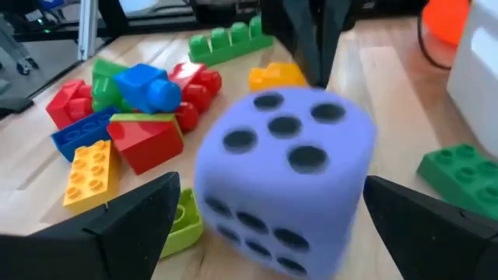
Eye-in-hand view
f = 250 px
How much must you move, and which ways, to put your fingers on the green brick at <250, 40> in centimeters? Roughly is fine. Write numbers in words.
one centimetre to the left, six centimetres up and thirty centimetres forward

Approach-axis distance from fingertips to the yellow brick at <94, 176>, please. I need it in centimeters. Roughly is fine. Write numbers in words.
eight centimetres

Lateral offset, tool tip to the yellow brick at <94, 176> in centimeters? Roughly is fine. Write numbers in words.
thirteen centimetres to the left

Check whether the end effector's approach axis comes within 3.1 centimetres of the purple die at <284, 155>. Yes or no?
yes

